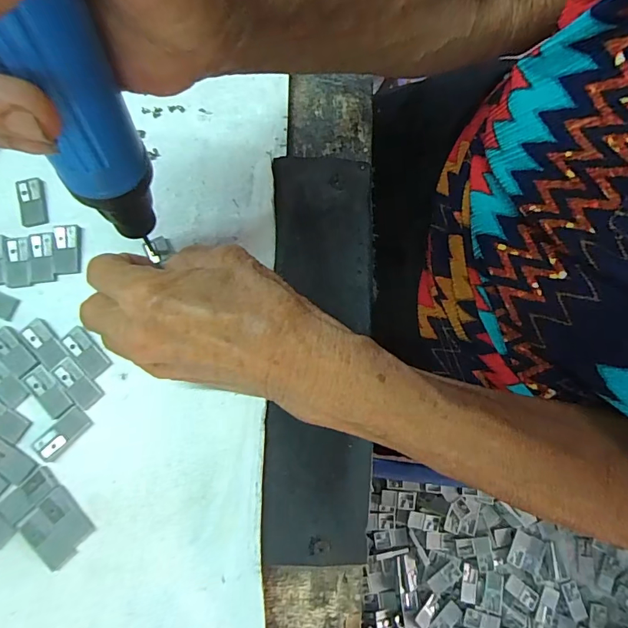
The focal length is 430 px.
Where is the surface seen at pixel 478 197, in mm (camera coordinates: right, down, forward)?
(106, -76, 276)

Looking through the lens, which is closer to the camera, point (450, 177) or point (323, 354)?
point (323, 354)

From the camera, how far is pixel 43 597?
0.204 metres

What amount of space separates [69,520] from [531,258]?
0.281 metres

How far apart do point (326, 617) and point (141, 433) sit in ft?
0.419

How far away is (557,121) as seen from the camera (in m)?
0.216

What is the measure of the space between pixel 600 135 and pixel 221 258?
0.610 ft

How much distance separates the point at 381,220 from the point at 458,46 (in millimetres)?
169

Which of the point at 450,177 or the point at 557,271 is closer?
the point at 557,271

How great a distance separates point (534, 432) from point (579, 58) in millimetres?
175

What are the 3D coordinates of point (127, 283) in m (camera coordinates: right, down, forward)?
(-0.074, -0.012, 0.170)

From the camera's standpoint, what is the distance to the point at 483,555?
356 millimetres

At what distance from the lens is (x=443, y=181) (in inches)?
12.65

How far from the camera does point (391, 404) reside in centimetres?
18.1

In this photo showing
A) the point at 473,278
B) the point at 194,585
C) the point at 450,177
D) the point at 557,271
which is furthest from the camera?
the point at 450,177

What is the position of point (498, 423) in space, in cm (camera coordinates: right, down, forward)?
(8.0, 4.8, 18.6)

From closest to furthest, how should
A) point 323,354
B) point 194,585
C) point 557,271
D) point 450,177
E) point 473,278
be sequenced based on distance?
point 323,354, point 194,585, point 557,271, point 473,278, point 450,177

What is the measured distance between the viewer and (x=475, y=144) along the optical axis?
291 mm

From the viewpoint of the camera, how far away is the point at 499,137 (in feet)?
0.822

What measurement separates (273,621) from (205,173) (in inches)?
9.46

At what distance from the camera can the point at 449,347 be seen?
0.318 m

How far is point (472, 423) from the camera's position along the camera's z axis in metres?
0.184

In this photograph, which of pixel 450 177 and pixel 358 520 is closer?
pixel 358 520
